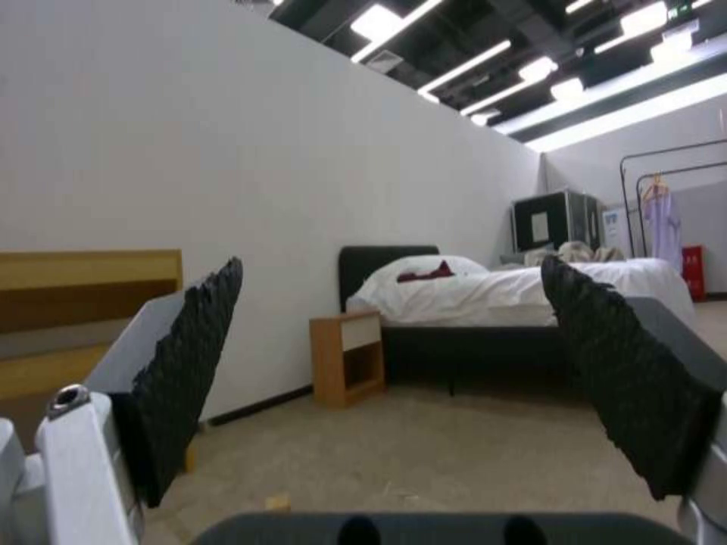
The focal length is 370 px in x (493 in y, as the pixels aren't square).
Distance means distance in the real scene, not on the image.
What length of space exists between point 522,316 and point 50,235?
2329mm

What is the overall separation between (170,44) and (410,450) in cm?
213.4

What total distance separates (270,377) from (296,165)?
1153 millimetres

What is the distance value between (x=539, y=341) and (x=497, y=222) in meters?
3.052

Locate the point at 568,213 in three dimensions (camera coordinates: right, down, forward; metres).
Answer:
(2.548, -0.566, 4.585)

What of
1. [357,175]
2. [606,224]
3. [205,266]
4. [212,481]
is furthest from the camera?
[606,224]

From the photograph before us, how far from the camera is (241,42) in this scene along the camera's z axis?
96.30 inches

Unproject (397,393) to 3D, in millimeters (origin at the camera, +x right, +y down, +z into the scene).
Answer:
(226, 603, 2474)

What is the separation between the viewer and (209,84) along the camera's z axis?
2.286 meters

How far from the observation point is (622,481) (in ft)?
4.082

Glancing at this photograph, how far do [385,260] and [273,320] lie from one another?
1.119 m

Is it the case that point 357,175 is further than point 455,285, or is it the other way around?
point 357,175

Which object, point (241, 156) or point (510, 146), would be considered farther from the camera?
point (510, 146)

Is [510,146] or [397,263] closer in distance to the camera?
[397,263]

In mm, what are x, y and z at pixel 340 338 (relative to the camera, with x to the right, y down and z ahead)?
(-149, 306, 2306)

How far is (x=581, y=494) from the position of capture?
1.192 meters

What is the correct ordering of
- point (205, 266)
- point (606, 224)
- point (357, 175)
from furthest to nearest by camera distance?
1. point (606, 224)
2. point (357, 175)
3. point (205, 266)

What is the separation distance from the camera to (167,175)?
2100 millimetres

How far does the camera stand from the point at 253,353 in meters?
2.424

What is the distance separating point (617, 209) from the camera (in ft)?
15.223

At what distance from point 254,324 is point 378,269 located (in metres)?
1.157

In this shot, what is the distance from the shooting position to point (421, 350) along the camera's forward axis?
2.434 m

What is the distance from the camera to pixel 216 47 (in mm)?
2332
